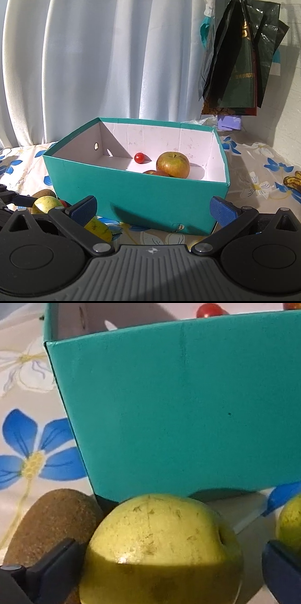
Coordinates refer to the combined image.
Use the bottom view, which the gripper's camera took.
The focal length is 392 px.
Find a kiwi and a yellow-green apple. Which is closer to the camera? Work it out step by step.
Kiwi: pixel (49, 527), depth: about 16.9 cm
Yellow-green apple: pixel (165, 569), depth: about 13.0 cm
Depths: 13.0 < 16.9
Closer: yellow-green apple
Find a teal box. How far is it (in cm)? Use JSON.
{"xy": [274, 402], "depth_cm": 17.0}
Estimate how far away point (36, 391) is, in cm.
30.6
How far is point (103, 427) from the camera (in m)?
0.17
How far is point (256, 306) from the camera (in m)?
0.36
